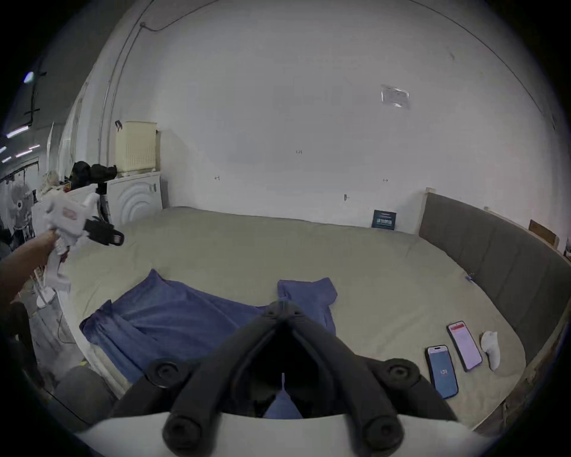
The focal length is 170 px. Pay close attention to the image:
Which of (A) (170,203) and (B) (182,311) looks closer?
(B) (182,311)

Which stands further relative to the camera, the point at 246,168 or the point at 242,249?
the point at 246,168

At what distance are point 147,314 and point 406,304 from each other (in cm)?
70.9

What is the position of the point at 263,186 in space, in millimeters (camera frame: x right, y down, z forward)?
(-160, -307, 1182)

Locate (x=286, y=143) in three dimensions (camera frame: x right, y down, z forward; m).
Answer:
(0.004, -0.580, 1.054)

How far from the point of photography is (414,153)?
2.890 feet

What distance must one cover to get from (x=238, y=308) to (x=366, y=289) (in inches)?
14.94

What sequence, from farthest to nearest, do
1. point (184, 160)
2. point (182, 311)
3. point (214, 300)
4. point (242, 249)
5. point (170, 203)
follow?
point (170, 203) → point (184, 160) → point (242, 249) → point (214, 300) → point (182, 311)

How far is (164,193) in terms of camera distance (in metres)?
1.403

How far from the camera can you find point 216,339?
28.9 cm

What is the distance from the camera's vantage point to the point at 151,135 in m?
1.080

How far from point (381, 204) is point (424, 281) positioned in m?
0.713

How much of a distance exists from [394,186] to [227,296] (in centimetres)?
118.0

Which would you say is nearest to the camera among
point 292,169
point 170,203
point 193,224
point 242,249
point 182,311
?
point 182,311

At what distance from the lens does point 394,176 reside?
3.191ft

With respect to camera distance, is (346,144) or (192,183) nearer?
(346,144)

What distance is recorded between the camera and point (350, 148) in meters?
0.982

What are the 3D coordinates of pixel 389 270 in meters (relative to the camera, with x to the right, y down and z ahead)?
(0.401, 0.159, 0.560)

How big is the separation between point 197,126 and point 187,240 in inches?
40.39

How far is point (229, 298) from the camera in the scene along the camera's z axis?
41.2 cm

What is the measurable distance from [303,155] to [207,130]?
2.641 ft

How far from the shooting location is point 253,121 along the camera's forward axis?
1038mm

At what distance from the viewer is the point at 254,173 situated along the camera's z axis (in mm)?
1165
